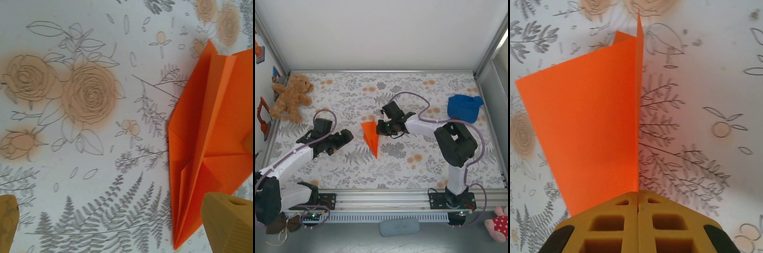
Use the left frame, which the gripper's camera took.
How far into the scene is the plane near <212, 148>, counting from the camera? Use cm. ~20.0 centimetres
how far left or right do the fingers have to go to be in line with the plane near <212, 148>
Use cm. Right by 10.1 centimetres
